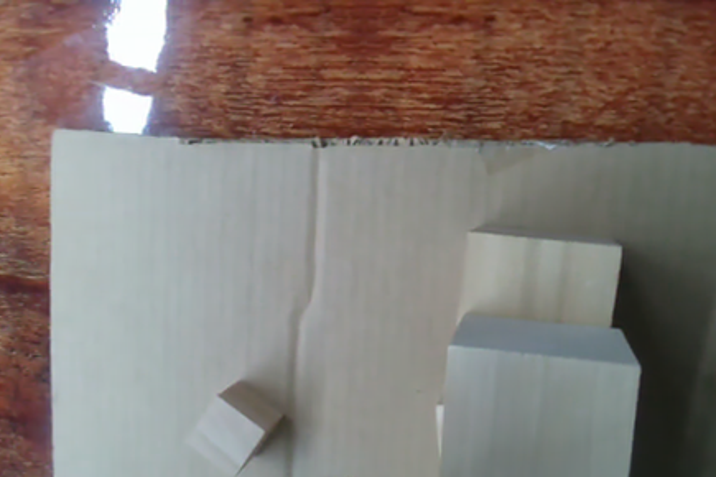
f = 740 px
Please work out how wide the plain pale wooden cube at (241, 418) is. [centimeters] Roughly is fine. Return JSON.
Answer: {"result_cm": 4}
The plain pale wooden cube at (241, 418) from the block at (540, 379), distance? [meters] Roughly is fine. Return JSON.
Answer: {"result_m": 0.17}
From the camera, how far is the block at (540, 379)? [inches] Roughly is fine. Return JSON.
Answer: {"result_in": 9}
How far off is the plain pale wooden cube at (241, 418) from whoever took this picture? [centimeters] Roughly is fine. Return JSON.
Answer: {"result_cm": 36}
